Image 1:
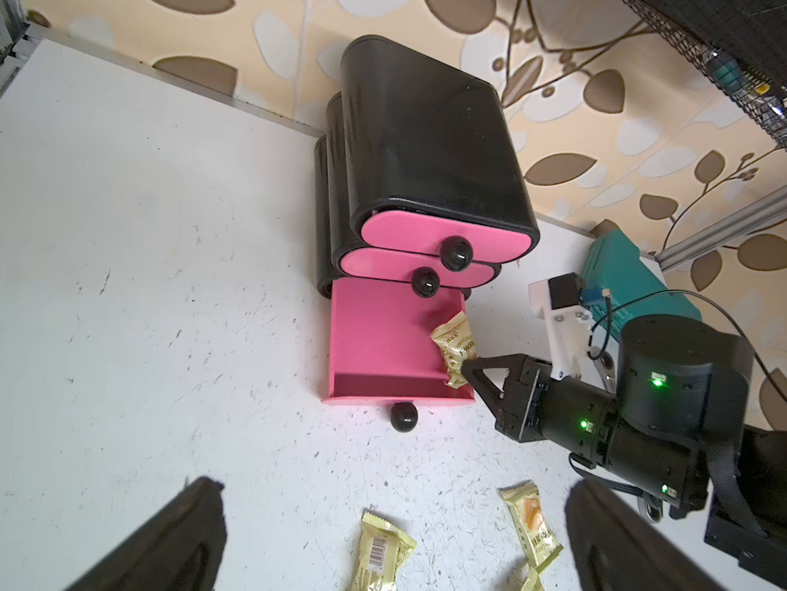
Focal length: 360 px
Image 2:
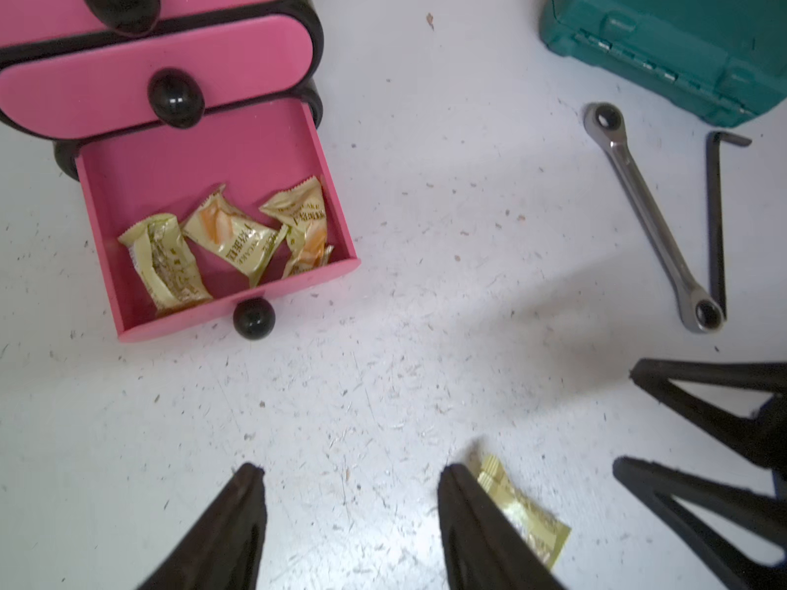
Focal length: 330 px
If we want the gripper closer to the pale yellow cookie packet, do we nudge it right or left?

left

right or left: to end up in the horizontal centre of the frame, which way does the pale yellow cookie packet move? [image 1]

left

